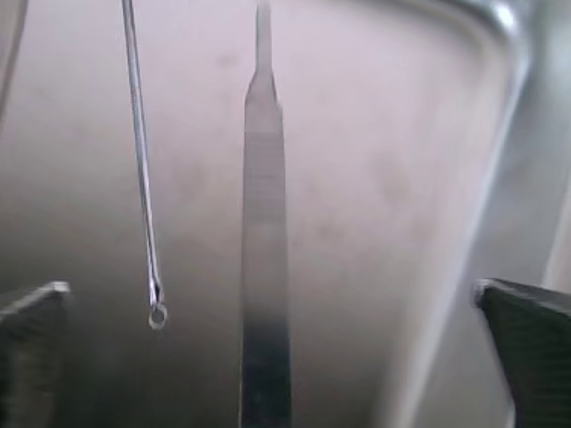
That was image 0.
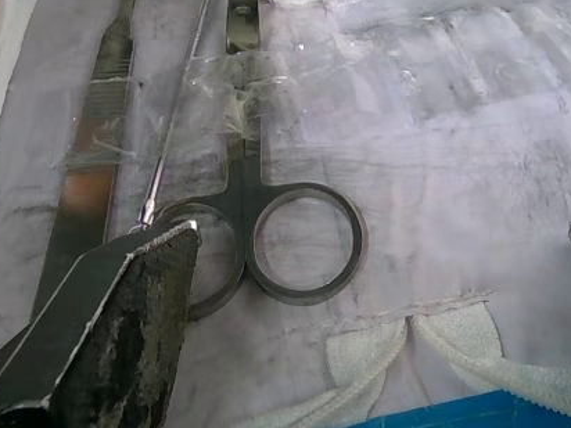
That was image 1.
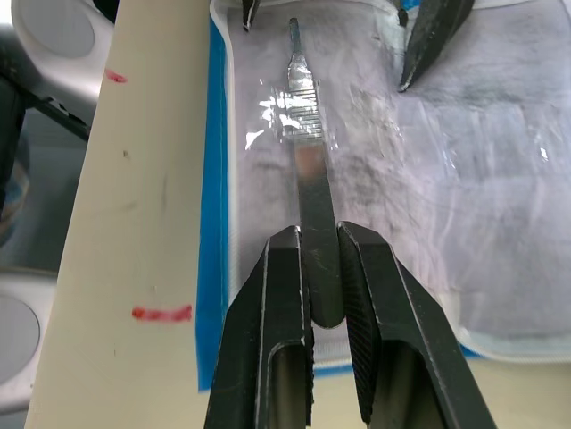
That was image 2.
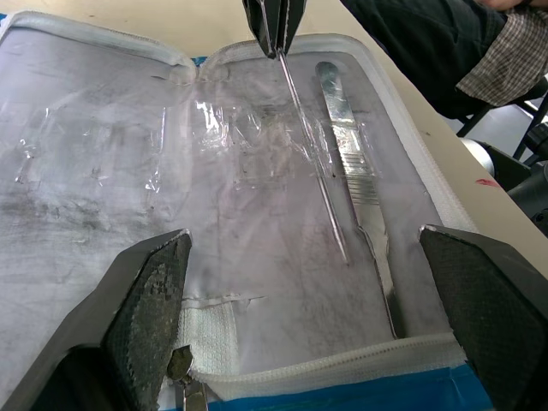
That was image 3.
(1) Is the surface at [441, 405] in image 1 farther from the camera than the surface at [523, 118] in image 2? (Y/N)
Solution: N
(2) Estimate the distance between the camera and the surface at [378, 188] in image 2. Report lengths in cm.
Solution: about 13.9cm
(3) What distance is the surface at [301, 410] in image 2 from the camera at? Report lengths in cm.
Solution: about 6.2cm
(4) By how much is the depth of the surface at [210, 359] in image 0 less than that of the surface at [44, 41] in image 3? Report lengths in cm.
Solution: 2.6cm
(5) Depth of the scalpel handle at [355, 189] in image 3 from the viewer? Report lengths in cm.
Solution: about 11.8cm
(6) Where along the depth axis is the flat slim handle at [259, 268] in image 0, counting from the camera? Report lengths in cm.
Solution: about 13.1cm
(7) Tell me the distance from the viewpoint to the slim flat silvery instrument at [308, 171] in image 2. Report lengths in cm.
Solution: about 11.3cm
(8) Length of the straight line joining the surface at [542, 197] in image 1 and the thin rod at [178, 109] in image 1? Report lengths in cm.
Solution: about 8.6cm
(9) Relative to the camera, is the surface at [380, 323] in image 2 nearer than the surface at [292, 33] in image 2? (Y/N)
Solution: Y
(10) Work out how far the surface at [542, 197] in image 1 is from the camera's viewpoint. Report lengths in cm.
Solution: about 10.7cm
